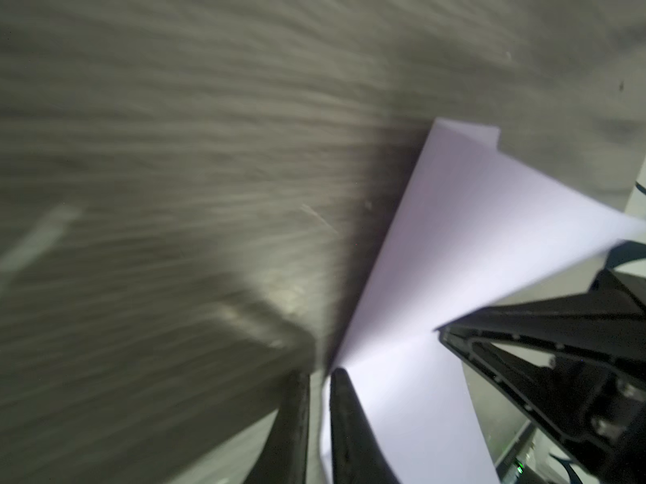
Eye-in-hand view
Give the range difference of the surface at <336, 327> relative to the surface at <348, 105>. Use a full sentence. Answer: Compared with the surface at <348, 105>, the surface at <336, 327> is farther from the lens by 2.8 centimetres.
Give the range difference of the surface at <249, 429> relative to the surface at <27, 221>. Use a full sentence. Answer: Compared with the surface at <27, 221>, the surface at <249, 429> is farther from the lens by 4.7 centimetres.
Give the range difference of the surface at <265, 342> relative to the surface at <299, 55>. Use a full sentence. Answer: Compared with the surface at <299, 55>, the surface at <265, 342> is farther from the lens by 2.2 centimetres.
Can you tell how far the surface at <168, 456> is from the camera? Use a full sentence. Answer: In camera coordinates, the surface at <168, 456> has a depth of 7.6 centimetres.
What is the true 3D distance from the surface at <336, 327> to the surface at <27, 221>? Use a full sentence. Answer: The distance of the surface at <336, 327> from the surface at <27, 221> is about 8.7 centimetres.
